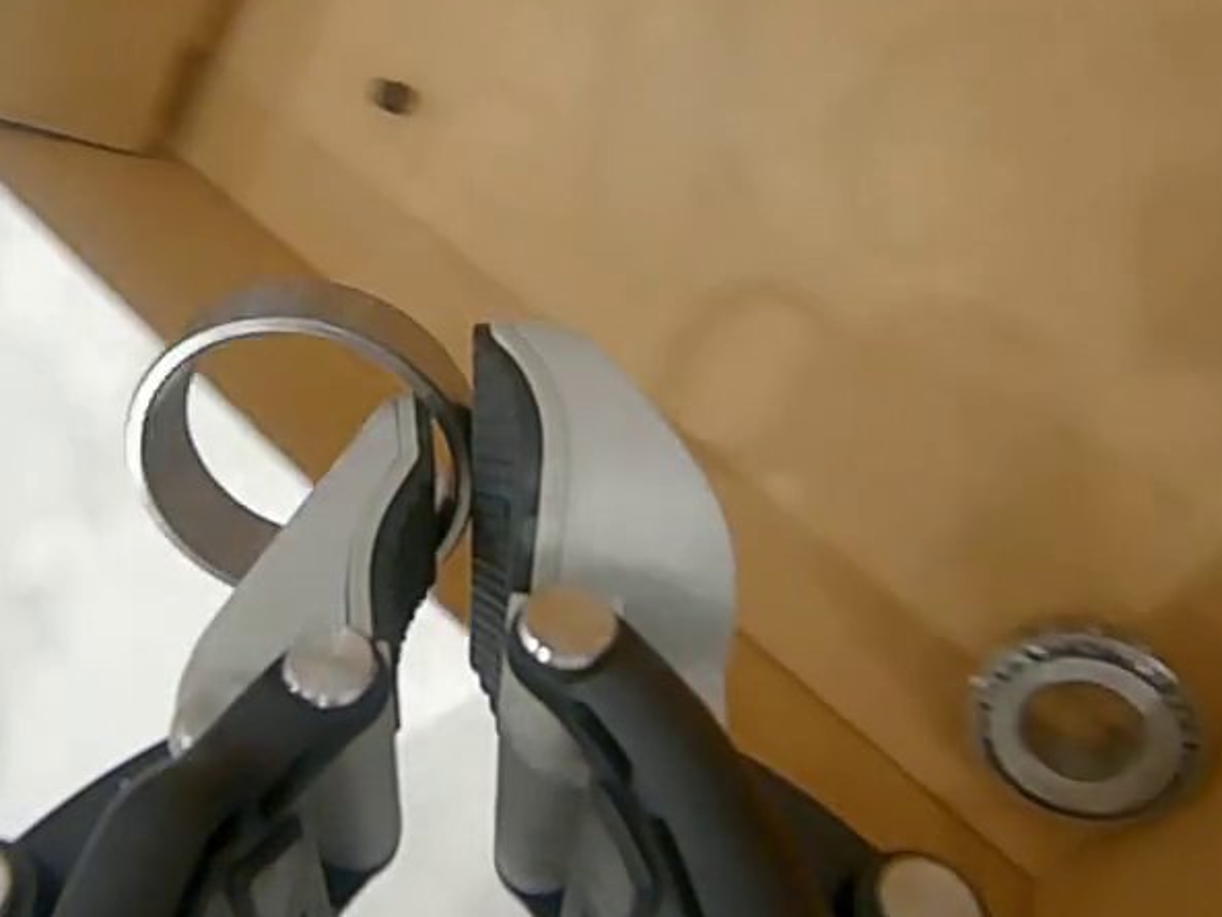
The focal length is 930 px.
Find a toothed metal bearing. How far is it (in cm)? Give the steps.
Position in the image: (1087, 718)
Edge pixels: (1087, 631), (1087, 821)
Size in pixels = 821 - 631 = 190 px
Actual size ≈ 3.7 cm
Depth = focal length · actual size / size in pixels = 930 · 3.7 / 190 = 18.1 cm
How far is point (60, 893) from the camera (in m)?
0.07
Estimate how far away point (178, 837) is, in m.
0.07
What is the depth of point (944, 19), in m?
0.18
